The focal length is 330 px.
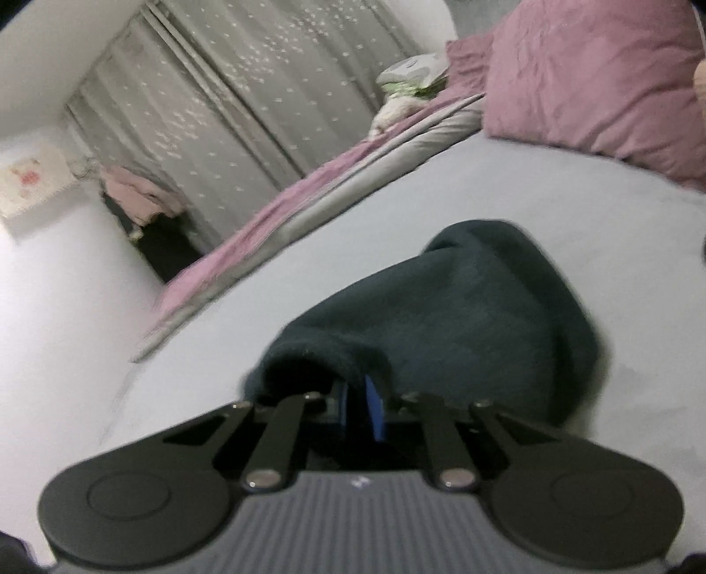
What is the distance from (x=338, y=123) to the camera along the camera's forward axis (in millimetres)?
2029

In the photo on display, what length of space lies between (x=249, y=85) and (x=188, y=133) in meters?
0.585

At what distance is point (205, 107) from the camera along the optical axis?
1872 millimetres

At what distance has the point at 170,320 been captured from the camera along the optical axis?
1163mm

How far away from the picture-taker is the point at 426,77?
1.367 meters

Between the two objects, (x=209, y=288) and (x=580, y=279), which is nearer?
(x=580, y=279)

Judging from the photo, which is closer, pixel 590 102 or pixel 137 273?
pixel 590 102

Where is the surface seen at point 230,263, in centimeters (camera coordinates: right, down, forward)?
(-44.2, -13.6, 104.8)

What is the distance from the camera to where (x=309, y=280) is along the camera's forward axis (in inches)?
26.81

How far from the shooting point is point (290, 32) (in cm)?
165.7

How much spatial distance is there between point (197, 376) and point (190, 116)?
215.5 centimetres

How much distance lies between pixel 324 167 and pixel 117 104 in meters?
2.232

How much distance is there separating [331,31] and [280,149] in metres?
0.969

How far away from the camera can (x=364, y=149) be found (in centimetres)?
93.4

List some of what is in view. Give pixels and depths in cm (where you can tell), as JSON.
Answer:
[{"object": "pale grey-blue sheet", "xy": [397, 212], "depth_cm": 66.9}, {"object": "mauve blanket", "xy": [265, 212]}, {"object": "mauve pillow", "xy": [587, 75], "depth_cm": 28.8}]

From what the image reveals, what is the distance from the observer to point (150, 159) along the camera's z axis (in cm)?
203.6

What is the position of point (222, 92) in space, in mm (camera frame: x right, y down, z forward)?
(-980, -1498, 1826)

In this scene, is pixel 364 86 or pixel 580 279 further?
pixel 364 86
